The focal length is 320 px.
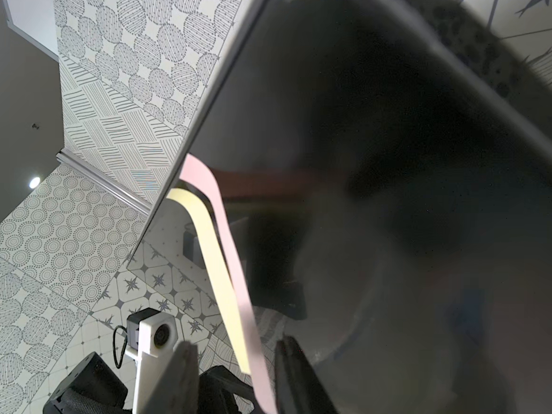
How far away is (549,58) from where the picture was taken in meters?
0.389

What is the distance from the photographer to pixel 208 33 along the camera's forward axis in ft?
1.592

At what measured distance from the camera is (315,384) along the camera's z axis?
0.081 meters

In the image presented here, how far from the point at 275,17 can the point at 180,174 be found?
0.075 meters

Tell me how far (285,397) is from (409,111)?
0.222 feet

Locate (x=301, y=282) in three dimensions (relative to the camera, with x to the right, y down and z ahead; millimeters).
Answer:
(9, 27, 131)

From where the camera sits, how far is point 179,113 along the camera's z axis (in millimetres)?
652

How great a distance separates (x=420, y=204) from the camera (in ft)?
0.218

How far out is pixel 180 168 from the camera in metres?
0.107

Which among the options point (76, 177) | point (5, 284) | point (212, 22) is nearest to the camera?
point (212, 22)

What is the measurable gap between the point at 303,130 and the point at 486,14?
0.426 metres

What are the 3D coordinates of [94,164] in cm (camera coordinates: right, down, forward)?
(-59.2, -12.8, 95.0)

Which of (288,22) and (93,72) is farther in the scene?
(93,72)

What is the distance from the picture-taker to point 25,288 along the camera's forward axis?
78.2cm

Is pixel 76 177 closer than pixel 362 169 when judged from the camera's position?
No

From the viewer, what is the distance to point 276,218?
98 millimetres

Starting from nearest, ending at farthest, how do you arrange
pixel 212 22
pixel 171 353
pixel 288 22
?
pixel 288 22 < pixel 171 353 < pixel 212 22

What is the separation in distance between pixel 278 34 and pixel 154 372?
1.145 feet

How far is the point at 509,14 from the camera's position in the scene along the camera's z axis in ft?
1.200

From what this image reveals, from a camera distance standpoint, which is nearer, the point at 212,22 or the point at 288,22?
the point at 288,22

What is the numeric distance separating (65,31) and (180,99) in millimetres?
275

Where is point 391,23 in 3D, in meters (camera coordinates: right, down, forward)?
(0.015, -0.023, 0.042)

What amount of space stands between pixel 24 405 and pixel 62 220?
43.0 centimetres
